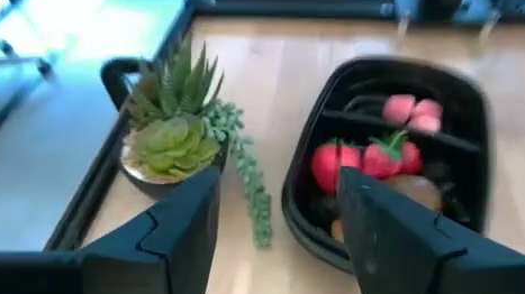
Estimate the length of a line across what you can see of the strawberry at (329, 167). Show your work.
Real span ≈ 4.3 cm
Opposite edges: (316, 180), (351, 146)
Apparent span = √((351 − 316)² + (180 − 146)²) = 49 px
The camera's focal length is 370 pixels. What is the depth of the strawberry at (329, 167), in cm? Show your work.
Distance = focal length × real span ÷ apparent span = 370 × 4.3 ÷ 49 = 32.5 cm
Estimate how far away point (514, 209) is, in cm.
31.3
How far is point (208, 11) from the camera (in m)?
0.56
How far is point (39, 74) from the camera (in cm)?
183.7
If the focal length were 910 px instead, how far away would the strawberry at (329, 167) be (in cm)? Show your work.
Distance = focal length × real span ÷ apparent span = 910 × 4.3 ÷ 49 = 79.9 cm
